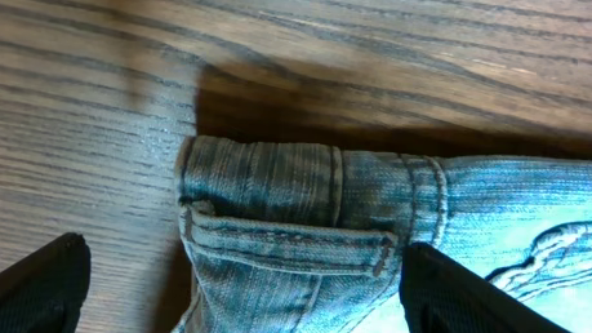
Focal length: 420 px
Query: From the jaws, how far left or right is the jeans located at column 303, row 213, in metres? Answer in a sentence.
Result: The left/right displacement of the jeans relative to the tool tip is 0.014 m right.
